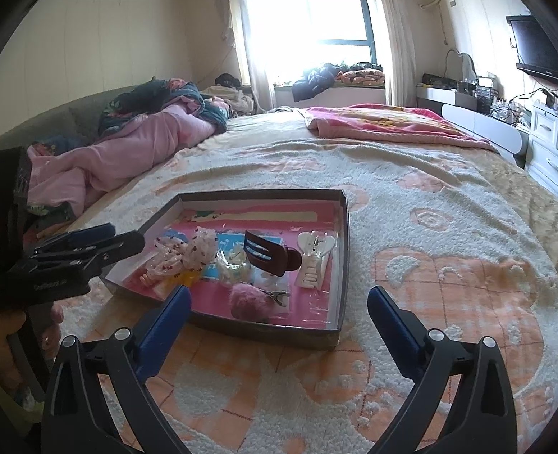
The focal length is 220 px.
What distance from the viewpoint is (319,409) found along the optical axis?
0.119 metres

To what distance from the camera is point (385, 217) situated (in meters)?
0.304

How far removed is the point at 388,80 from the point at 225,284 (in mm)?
2882

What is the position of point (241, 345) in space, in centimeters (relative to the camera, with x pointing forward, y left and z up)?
(17.7, 3.4, -10.7)

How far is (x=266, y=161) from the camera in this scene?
1.831 ft

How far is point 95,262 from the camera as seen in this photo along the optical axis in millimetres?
115

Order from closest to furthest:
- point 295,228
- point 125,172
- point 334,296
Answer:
point 334,296 → point 295,228 → point 125,172

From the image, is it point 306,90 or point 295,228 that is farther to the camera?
point 306,90

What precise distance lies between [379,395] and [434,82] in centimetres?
306.9

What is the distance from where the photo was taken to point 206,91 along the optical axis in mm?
1999

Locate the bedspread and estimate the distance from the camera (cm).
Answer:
(443, 242), 23.3 cm

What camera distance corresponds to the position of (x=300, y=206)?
34.4 centimetres

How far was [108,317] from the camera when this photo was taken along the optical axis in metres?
0.203

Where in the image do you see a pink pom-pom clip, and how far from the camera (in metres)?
(249,302), 0.171 metres

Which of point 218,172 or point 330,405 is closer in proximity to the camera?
point 330,405

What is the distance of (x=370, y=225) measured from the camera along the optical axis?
296mm

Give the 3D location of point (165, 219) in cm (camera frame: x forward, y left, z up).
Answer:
(35.8, 20.3, 1.3)

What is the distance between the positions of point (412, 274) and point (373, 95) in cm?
278.3

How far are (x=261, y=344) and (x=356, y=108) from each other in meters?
1.513
